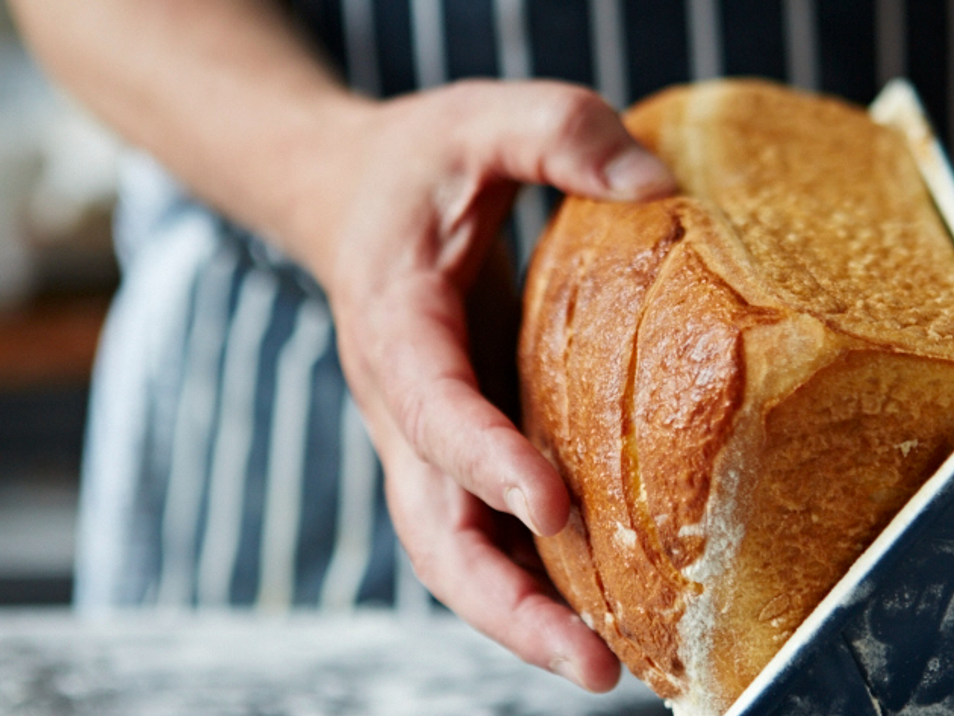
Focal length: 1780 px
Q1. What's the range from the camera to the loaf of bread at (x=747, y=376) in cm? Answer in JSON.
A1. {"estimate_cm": 44.2}

